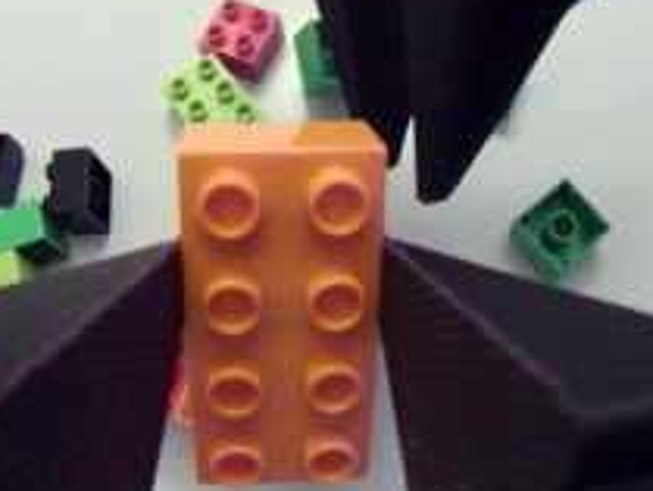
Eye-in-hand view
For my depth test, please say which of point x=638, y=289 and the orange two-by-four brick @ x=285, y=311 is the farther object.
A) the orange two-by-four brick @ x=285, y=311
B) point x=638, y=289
B) point x=638, y=289
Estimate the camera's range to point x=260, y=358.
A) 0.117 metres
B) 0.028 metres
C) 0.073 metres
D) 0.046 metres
A) 0.117 metres
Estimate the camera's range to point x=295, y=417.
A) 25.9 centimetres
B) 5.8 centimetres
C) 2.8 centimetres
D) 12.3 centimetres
D) 12.3 centimetres
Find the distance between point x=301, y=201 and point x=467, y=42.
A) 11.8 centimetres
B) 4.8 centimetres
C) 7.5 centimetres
C) 7.5 centimetres
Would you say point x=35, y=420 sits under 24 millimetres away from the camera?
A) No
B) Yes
A) No
